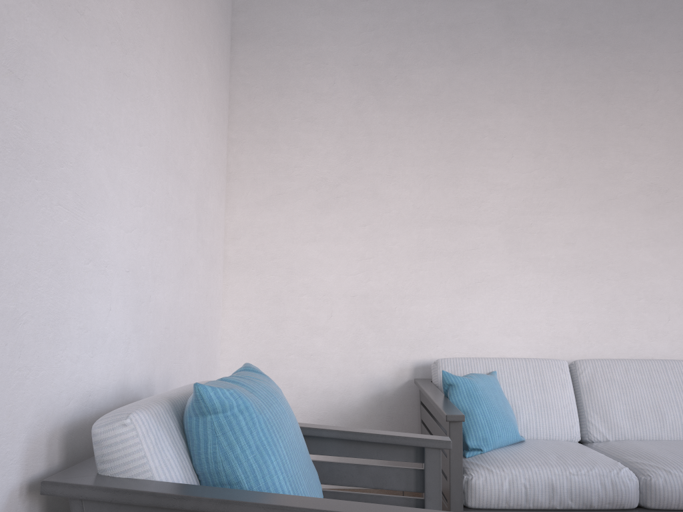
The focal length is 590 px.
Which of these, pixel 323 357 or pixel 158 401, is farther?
pixel 323 357

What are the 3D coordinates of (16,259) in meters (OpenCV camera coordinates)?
(-0.57, 0.01, 1.04)

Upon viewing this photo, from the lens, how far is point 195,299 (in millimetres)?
2432

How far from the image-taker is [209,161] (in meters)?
2.67

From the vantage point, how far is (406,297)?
3.08m

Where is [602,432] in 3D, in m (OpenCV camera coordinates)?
(1.20, 0.81, 2.71)

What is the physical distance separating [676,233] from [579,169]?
61 centimetres

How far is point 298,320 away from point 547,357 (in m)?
1.30

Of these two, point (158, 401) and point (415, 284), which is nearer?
point (158, 401)

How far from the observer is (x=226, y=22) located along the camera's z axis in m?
3.07

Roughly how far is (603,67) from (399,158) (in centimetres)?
124

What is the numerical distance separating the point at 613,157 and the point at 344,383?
1.88m

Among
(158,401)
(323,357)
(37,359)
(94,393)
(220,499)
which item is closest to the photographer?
(220,499)

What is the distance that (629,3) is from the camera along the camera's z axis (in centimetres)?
328

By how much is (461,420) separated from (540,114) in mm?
1824

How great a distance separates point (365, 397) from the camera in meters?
3.02

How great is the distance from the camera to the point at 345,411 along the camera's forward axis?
3.01 meters

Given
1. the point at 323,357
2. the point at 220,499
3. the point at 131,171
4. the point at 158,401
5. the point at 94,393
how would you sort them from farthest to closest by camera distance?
the point at 323,357, the point at 131,171, the point at 94,393, the point at 158,401, the point at 220,499

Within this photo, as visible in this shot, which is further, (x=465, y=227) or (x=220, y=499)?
(x=465, y=227)

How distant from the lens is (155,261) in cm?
187

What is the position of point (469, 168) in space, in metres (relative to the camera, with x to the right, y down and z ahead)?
(0.69, -0.47, 3.16)

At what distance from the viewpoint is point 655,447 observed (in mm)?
2506

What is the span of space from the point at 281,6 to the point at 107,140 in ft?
6.86
